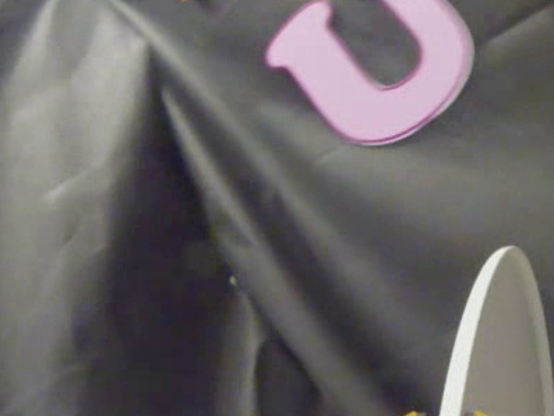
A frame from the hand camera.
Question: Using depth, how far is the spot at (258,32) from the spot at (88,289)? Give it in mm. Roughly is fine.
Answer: About 510mm.

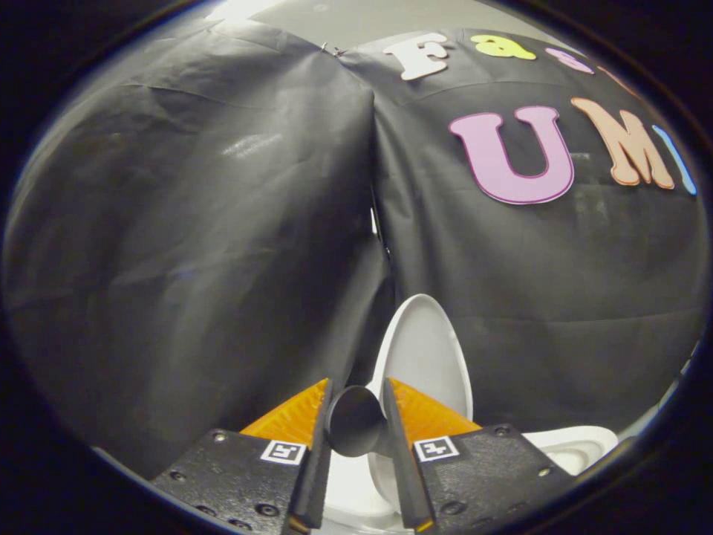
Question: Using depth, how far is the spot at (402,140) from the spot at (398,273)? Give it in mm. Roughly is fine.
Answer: About 401mm.

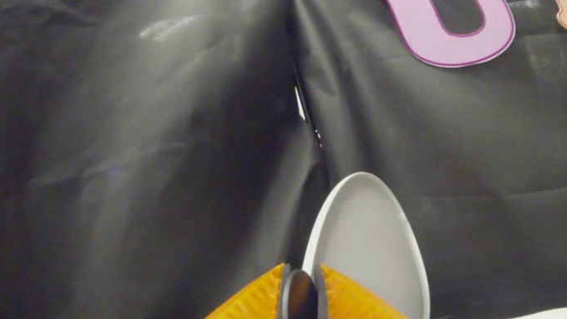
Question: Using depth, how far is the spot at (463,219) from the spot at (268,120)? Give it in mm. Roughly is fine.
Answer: About 439mm.

